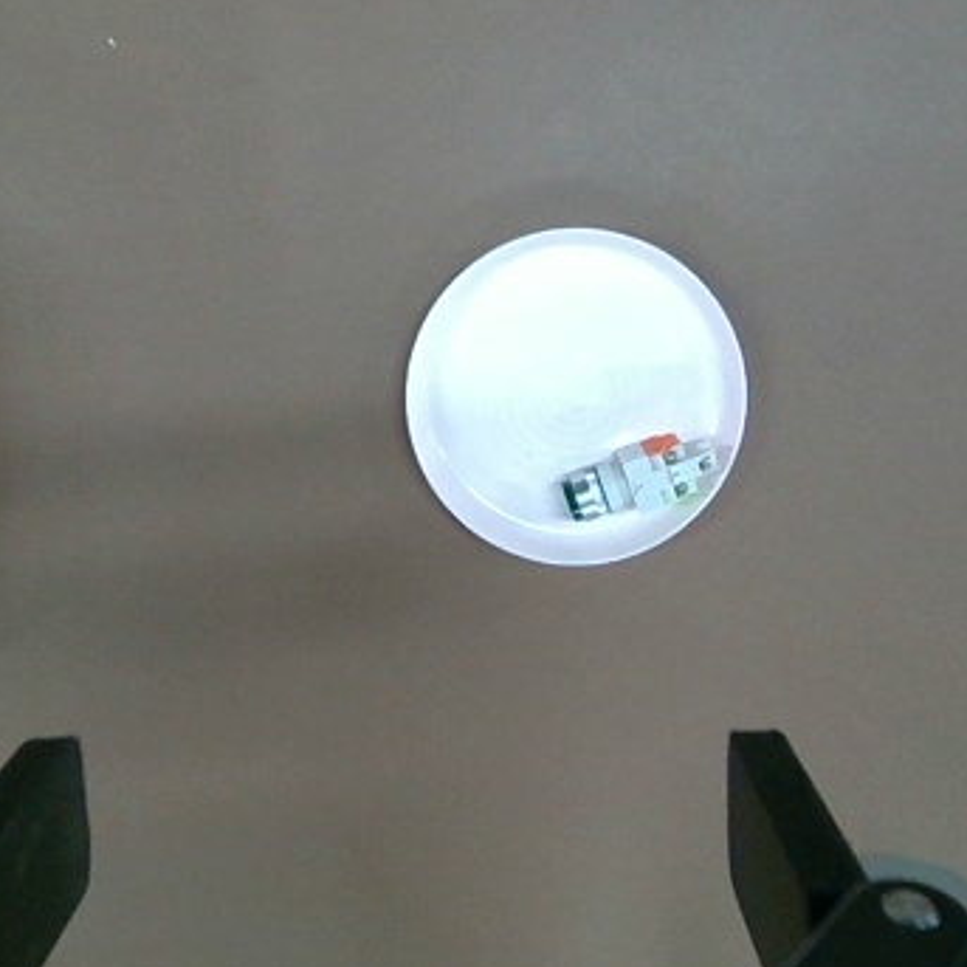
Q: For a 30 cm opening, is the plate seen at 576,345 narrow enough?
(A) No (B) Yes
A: B
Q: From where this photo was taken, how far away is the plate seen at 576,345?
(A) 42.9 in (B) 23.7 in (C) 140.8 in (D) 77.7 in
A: B
